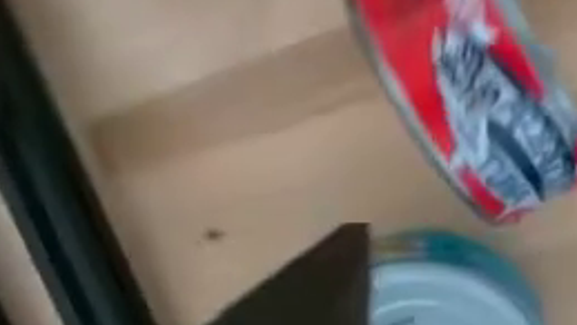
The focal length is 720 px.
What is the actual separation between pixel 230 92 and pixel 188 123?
2.0 cm

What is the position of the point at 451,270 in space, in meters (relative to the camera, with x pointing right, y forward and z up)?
(0.052, 0.225, -0.034)

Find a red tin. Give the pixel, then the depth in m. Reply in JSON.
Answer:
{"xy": [471, 92], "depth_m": 0.162}

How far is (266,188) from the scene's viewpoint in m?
0.27

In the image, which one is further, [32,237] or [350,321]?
[32,237]

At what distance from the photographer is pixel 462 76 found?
16.2 centimetres

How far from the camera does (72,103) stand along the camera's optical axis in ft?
0.92

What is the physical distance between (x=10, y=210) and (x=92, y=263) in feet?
0.11

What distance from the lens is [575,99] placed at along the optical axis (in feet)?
0.77

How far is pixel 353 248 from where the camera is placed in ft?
0.31

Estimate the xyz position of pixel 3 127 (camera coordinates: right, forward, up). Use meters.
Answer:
(-0.094, 0.264, 0.012)

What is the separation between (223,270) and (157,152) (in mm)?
51

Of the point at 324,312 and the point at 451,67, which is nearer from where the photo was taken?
the point at 324,312

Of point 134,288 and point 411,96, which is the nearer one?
point 411,96

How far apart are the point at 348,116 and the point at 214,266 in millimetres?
78

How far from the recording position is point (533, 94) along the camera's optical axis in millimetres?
158

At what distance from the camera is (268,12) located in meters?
0.25

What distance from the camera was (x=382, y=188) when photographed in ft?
0.85
